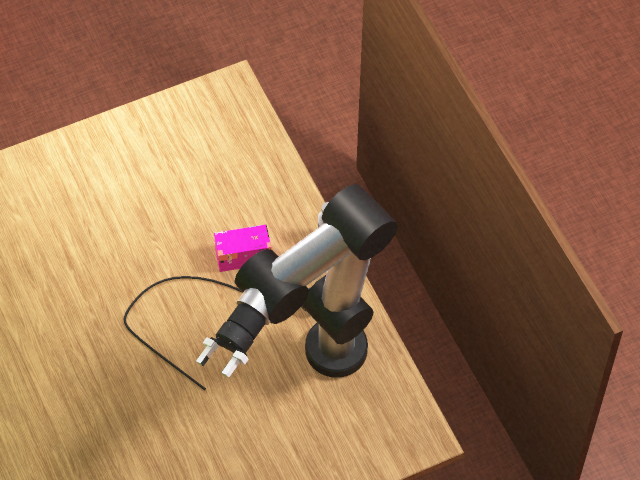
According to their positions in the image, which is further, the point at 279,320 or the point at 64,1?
the point at 64,1

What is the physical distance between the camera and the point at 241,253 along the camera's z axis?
4.43 metres

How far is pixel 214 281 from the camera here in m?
4.46

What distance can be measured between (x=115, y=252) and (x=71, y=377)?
33.3cm

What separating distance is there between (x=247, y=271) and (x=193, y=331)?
16.56 inches

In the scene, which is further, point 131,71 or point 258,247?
point 131,71

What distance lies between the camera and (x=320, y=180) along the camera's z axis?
17.884 feet

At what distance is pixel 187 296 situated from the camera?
4.45m

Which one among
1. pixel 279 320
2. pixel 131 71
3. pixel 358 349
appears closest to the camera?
pixel 279 320

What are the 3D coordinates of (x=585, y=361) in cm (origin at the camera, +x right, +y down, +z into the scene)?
(58.2, 26.6, 428.8)

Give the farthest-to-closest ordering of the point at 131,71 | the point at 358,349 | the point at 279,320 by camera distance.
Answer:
the point at 131,71
the point at 358,349
the point at 279,320

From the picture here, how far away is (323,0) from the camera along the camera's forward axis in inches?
227.54

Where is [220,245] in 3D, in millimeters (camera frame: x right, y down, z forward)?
(-225, 12, 4431)

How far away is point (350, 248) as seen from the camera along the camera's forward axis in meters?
3.95

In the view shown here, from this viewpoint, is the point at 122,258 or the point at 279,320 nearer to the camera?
the point at 279,320

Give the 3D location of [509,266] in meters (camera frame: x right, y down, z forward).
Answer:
(0.439, 0.061, 4.535)

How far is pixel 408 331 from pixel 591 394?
0.95m

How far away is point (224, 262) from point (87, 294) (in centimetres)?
32.0

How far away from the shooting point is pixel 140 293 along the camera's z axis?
14.580ft

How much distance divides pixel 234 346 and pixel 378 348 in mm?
496

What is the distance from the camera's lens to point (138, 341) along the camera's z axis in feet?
14.39

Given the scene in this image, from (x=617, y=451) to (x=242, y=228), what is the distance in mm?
1241

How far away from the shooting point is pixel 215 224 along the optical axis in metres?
4.55
